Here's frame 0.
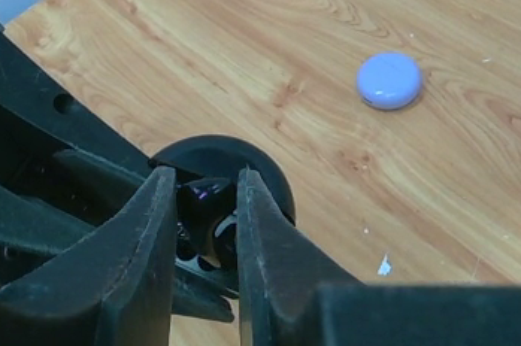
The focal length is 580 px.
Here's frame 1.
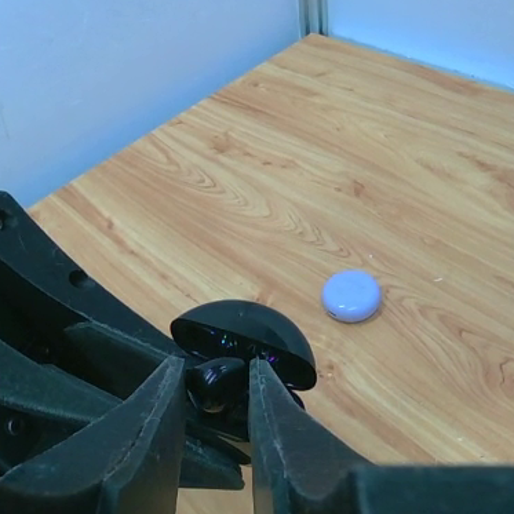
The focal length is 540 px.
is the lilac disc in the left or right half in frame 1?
right
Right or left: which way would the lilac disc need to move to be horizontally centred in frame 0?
left
